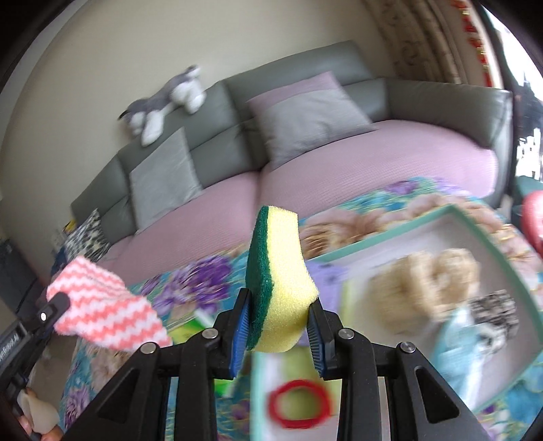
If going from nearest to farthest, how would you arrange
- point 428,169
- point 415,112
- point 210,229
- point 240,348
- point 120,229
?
point 240,348 < point 428,169 < point 210,229 < point 415,112 < point 120,229

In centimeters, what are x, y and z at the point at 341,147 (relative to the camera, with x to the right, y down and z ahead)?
(21.3, -29.6, 59.8)

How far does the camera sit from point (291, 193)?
51.1 cm

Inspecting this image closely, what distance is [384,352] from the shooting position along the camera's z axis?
66 millimetres

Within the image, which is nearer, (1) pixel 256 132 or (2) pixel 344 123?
(2) pixel 344 123

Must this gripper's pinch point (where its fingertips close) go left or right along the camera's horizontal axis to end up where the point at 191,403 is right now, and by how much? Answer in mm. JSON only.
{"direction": "left", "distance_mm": 25}

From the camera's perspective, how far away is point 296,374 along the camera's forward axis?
0.183 metres

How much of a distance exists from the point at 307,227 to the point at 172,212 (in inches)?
25.13

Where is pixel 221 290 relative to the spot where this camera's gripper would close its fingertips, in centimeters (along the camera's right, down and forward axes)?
(-9.0, 4.9, 20.3)

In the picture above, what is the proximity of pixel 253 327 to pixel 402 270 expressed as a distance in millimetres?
145

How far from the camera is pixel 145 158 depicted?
35.67 inches

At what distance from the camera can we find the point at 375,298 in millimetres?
208

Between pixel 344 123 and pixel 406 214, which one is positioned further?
pixel 344 123

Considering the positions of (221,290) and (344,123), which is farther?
(344,123)

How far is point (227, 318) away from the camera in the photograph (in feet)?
0.292

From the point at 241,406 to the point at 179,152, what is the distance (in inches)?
38.00

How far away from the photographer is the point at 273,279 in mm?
103

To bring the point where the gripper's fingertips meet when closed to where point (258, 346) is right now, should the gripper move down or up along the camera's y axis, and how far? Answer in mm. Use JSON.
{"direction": "down", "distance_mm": 26}

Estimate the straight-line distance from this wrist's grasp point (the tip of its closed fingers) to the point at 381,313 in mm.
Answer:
117

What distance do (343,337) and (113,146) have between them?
171.6 cm

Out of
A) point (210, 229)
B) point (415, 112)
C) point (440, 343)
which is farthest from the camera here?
point (415, 112)

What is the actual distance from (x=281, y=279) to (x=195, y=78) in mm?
1284

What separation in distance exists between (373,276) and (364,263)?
23 mm

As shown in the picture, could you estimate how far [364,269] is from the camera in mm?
244

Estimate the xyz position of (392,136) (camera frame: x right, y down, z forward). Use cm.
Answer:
(37.2, -32.9, 52.8)

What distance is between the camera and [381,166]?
431 mm

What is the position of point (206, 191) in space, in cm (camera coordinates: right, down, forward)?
(-28.8, -19.9, 82.2)
